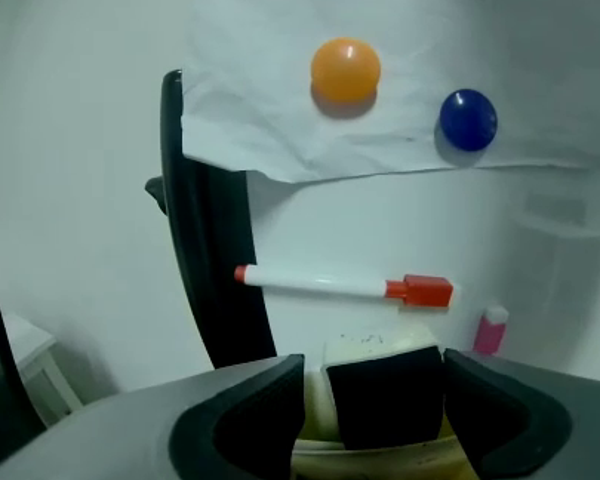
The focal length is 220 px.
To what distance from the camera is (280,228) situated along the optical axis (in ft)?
0.38

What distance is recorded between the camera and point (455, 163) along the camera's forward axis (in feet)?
0.28

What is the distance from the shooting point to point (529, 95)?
0.06 m

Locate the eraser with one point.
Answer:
(387,396)

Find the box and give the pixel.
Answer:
(380, 448)

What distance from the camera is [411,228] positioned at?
100mm

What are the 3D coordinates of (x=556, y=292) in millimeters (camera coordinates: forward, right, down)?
(86, 171, 38)

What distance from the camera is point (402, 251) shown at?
10.4cm

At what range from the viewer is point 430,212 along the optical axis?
0.10 metres

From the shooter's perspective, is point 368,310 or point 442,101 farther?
point 368,310

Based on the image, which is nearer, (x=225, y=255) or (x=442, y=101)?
(x=442, y=101)

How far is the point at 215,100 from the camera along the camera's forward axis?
0.09 metres

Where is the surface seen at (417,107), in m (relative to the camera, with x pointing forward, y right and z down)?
(0.084, 0.050, -0.062)

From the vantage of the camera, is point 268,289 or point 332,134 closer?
point 332,134

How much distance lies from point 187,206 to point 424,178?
0.12 metres

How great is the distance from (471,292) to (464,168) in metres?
0.07

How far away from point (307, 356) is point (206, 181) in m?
0.11

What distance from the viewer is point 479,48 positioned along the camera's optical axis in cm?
6.4

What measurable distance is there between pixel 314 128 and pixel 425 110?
0.05 metres
